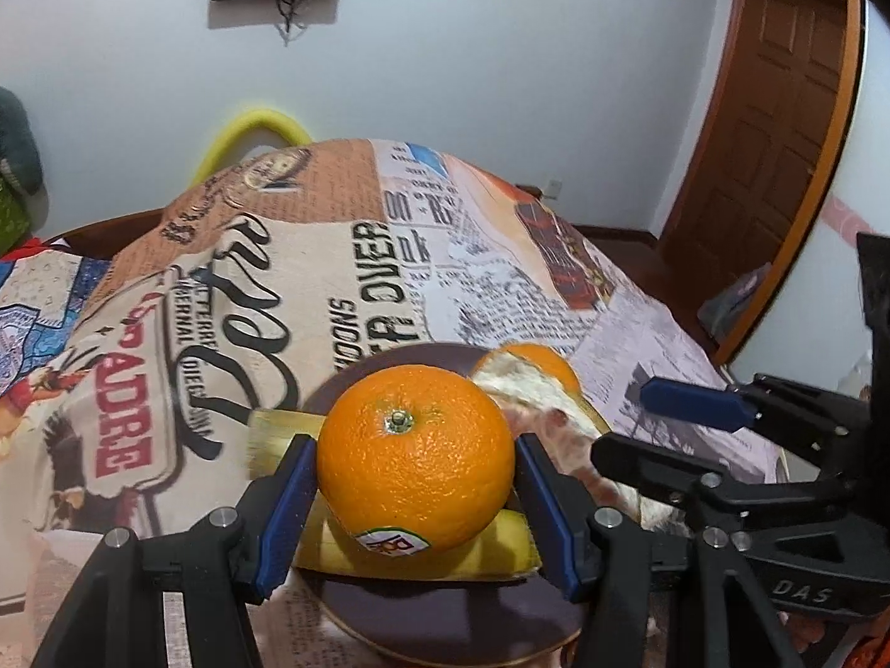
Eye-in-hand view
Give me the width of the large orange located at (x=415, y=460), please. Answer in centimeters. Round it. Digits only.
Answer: 6
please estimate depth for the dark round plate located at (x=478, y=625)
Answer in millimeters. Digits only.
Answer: 135
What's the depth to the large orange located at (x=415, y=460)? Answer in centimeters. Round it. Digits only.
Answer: 10
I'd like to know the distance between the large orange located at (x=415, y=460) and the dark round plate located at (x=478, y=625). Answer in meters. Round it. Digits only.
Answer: 0.11
